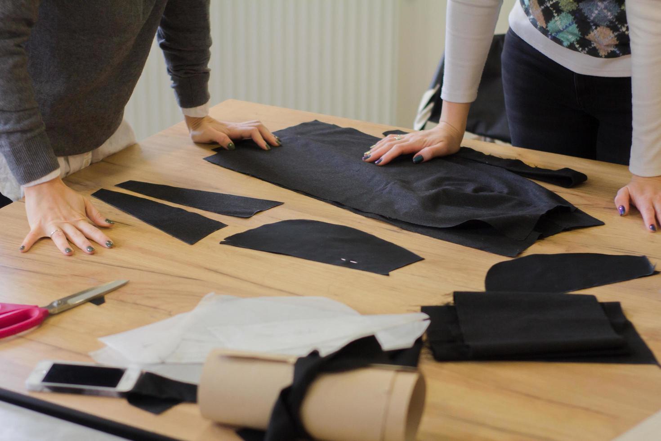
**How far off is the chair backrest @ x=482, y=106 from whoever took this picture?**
Around 2.444 meters.

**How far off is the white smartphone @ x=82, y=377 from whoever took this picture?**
Around 1.134 meters.

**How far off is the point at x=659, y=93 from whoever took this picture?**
Around 1.450 meters.

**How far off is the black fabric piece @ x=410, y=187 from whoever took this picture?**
Around 1.535 meters.

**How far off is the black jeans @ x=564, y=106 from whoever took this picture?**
Around 1.724 meters.

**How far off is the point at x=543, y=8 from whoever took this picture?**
Around 1.639 meters.

